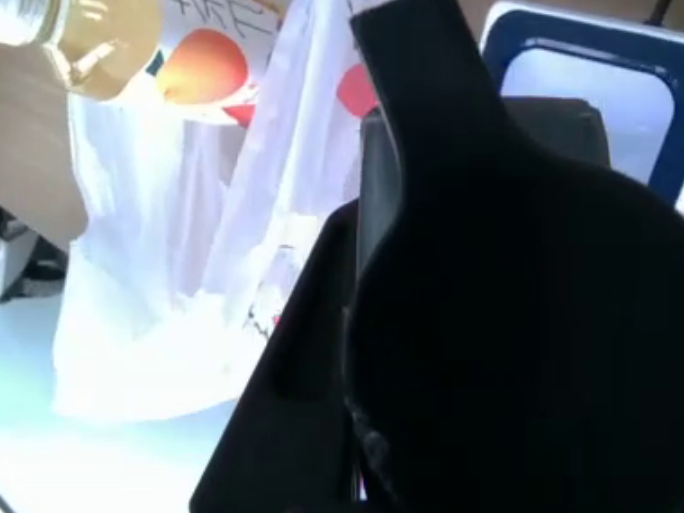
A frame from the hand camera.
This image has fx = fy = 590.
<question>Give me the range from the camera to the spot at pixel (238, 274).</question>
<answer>9.6 inches</answer>
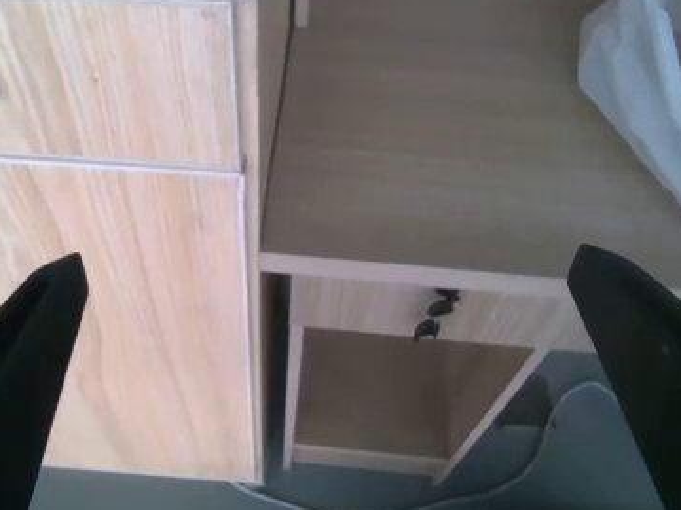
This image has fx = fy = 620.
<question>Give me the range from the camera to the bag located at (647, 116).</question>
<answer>23.0 inches</answer>
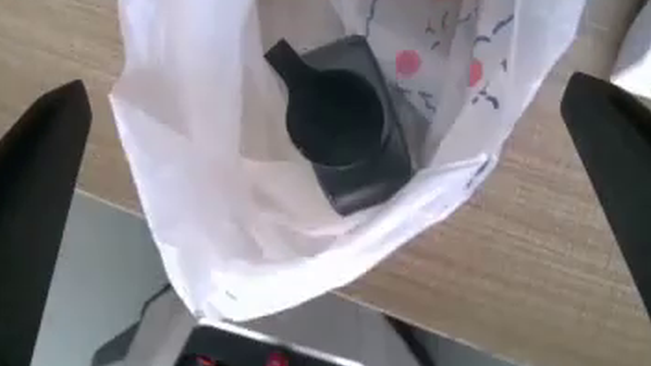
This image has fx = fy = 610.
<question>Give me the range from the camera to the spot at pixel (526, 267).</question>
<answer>11.2 inches</answer>
